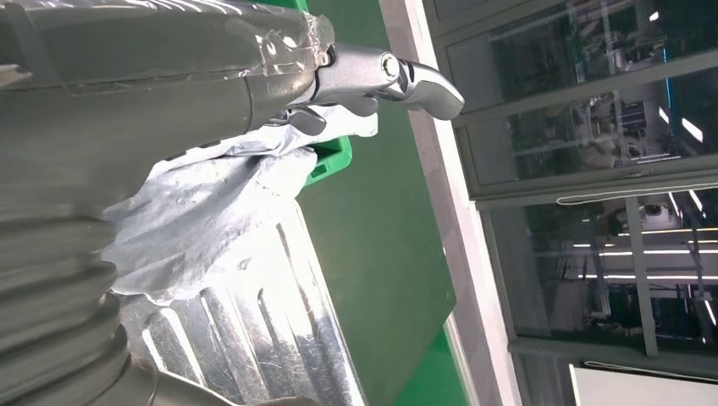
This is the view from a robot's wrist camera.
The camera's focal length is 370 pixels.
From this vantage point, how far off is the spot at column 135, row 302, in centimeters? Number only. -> 22.3
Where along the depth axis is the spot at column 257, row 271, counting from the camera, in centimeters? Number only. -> 29.2
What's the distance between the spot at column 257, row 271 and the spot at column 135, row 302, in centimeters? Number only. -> 8.9
